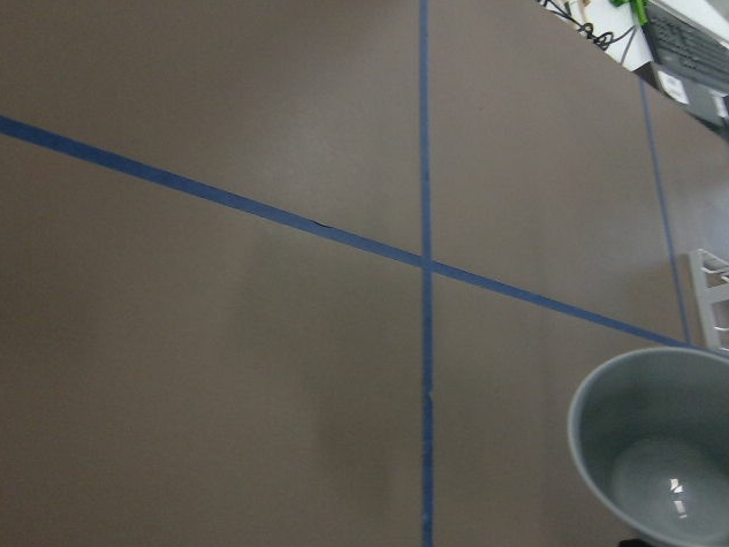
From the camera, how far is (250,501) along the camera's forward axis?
0.990 feet

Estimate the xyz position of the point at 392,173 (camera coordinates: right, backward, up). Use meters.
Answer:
(0.022, -0.421, 0.079)

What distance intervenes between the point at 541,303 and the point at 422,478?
0.186 m

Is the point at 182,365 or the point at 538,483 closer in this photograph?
the point at 182,365

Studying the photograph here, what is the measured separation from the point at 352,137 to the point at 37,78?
0.210 metres

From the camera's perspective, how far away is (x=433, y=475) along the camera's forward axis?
0.358m

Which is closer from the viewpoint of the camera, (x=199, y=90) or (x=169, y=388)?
(x=169, y=388)

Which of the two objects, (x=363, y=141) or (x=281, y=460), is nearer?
(x=281, y=460)

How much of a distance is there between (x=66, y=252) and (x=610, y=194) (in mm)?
487

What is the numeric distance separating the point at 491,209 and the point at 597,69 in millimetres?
274

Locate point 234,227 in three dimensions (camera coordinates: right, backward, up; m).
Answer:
(-0.084, -0.348, 0.030)

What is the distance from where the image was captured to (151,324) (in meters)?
0.307

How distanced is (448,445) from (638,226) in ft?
1.084

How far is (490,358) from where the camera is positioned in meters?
0.409

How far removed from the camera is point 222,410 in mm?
310

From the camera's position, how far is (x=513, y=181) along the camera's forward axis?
18.99 inches

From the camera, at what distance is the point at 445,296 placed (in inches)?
16.05

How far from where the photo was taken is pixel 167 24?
37.1 cm

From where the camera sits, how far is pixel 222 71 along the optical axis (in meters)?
0.380

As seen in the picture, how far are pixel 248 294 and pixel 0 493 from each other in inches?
6.32

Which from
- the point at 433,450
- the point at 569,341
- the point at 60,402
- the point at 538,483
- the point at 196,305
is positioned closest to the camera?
the point at 60,402

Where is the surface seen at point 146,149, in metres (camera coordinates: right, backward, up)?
(-0.137, -0.338, 0.078)

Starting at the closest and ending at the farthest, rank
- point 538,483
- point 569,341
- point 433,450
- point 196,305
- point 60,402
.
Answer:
point 60,402 < point 196,305 < point 433,450 < point 538,483 < point 569,341
